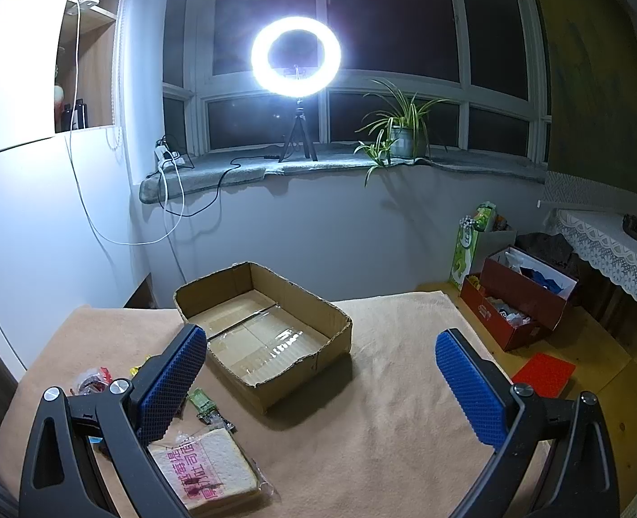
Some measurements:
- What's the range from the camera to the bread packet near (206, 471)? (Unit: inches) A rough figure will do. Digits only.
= 8
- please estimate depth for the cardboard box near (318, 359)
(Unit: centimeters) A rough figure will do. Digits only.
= 32
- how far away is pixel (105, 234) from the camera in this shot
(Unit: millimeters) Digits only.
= 604
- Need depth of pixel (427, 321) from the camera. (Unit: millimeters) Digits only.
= 431
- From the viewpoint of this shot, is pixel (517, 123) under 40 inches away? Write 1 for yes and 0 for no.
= 0
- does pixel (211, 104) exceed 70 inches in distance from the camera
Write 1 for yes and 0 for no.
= 0
